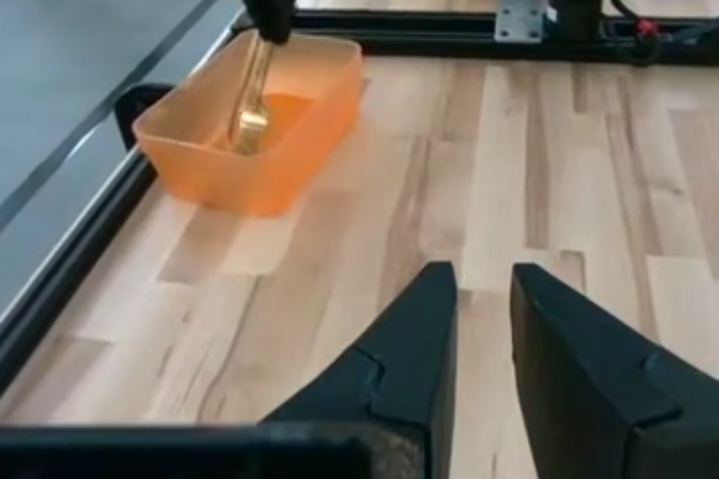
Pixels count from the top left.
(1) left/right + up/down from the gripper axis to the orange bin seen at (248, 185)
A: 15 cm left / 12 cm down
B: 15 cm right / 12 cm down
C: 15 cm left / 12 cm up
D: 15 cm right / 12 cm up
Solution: A
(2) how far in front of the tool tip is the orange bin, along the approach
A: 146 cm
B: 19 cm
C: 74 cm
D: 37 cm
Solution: D
